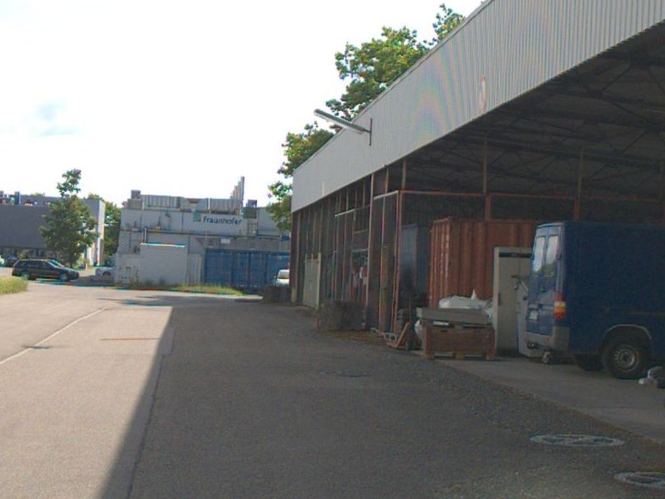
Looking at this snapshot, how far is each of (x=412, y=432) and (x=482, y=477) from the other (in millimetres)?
2833

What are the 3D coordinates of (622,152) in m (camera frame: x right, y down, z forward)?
(8.05, -2.60, 39.43)

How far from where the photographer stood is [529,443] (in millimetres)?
12627

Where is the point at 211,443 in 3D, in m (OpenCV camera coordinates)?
(-1.05, 1.61, 11.79)

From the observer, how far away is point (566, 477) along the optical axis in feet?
34.5

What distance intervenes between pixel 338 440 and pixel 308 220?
44136 mm

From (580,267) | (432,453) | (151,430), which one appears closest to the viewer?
(432,453)

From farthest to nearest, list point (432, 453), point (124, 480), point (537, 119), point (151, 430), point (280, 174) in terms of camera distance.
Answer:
point (280, 174) > point (537, 119) > point (151, 430) > point (432, 453) > point (124, 480)

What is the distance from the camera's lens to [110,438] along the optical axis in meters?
11.8

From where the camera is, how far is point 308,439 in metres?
12.3

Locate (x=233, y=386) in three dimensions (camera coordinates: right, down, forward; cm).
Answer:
(-126, 167, 1730)

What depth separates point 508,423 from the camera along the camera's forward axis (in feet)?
46.8

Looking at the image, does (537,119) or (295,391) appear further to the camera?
(537,119)

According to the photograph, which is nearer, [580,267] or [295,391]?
[295,391]

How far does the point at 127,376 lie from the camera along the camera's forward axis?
60.9ft

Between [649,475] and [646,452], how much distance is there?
1.68 m

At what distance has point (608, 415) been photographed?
15.2 meters

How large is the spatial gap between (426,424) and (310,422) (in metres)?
1.21

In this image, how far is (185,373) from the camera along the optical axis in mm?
19032

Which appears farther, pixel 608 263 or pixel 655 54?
pixel 655 54

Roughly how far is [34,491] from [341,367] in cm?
1282

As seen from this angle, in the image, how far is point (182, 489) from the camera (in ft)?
30.7

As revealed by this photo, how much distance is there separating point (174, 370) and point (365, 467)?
9345mm
